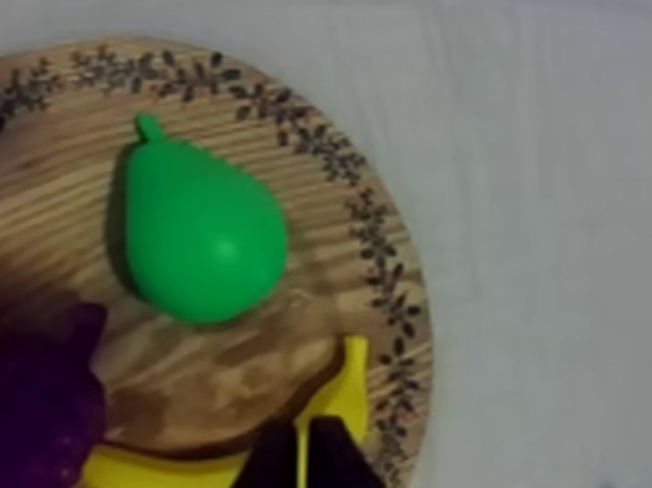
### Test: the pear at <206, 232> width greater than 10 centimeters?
no

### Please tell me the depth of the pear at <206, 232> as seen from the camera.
28.8 centimeters

